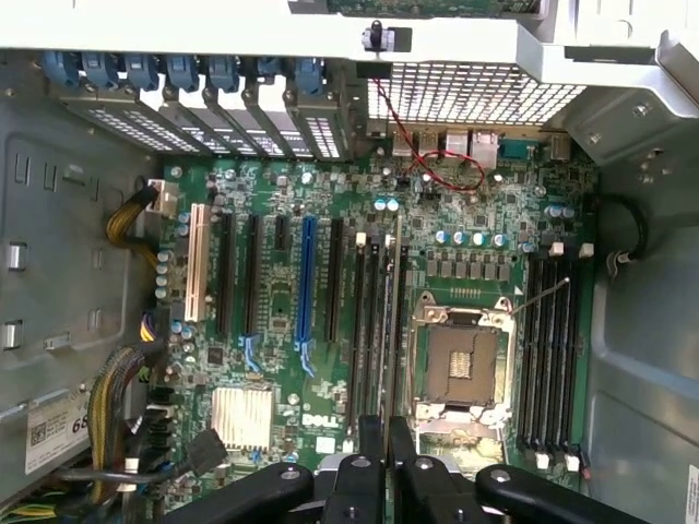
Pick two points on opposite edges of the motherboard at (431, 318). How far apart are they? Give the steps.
Real size ≈ 30.8 cm
Edges: (169, 332), (588, 310)
Size in pixels = √((588 - 169)² + (332 - 310)²) = 420 px
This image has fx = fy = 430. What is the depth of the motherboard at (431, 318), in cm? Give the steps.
Depth = focal length · real size / size in pixels = 430 · 30.8 / 420 = 31.5 cm
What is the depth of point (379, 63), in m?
0.178
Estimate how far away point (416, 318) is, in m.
0.315
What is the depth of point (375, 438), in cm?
12.1
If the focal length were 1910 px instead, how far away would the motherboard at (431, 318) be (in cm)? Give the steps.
Depth = focal length · real size / size in pixels = 1910 · 30.8 / 420 = 140.1 cm
